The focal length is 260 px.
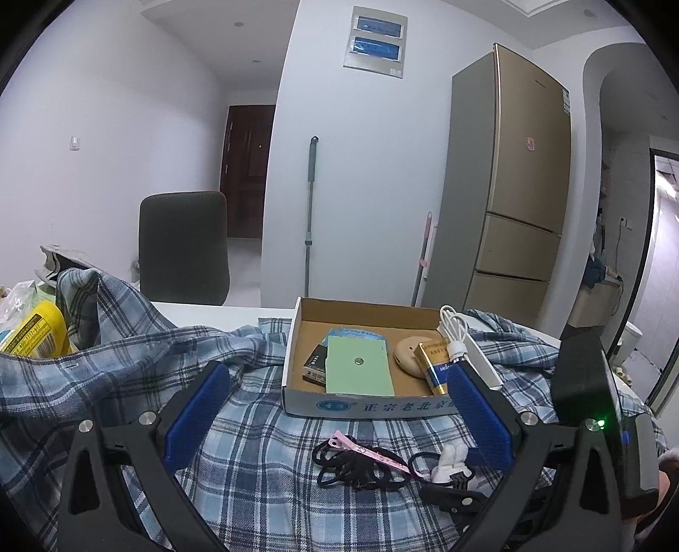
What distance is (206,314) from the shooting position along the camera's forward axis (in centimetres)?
39.1

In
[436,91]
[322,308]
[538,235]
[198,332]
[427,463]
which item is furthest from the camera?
[436,91]

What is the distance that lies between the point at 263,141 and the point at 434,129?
302.6 centimetres

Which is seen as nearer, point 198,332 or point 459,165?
point 198,332

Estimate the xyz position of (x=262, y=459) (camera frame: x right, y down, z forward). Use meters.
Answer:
(-0.064, 0.143, 0.174)

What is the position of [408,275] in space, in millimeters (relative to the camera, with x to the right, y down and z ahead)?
(408, -63, 1503)

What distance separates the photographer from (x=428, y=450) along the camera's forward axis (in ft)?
0.67

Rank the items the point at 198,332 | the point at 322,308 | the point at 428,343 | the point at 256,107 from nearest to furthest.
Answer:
the point at 198,332 < the point at 428,343 < the point at 322,308 < the point at 256,107

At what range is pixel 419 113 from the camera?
1151mm

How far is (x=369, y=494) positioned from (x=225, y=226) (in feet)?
3.34

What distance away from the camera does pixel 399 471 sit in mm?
177

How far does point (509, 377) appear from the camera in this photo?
1.023ft

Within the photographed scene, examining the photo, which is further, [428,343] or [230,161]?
[230,161]

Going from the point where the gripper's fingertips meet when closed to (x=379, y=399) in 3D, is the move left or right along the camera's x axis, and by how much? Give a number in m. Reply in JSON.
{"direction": "right", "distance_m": 0.037}

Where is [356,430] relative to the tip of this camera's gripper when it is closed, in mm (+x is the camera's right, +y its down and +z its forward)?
(17, 105, 95)

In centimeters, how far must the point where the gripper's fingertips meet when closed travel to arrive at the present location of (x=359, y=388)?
13.5

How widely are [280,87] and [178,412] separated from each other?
1487mm

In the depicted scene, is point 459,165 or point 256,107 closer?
point 459,165

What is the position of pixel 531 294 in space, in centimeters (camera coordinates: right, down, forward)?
(96.4, 4.2, 104.9)

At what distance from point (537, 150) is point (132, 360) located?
1.38 metres

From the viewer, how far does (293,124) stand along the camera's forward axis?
114.1 centimetres

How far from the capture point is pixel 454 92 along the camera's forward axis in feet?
3.48

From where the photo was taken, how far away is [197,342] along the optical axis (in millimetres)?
236

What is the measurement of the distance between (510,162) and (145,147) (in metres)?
2.58

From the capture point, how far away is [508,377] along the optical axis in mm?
310

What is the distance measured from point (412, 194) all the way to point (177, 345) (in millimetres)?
1364

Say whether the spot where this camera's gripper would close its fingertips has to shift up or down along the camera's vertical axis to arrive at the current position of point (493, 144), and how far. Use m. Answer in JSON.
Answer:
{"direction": "up", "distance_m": 0.614}
